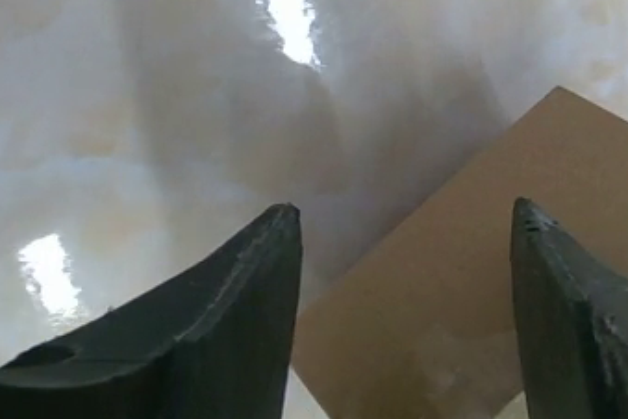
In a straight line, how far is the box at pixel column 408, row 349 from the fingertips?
0.025 metres
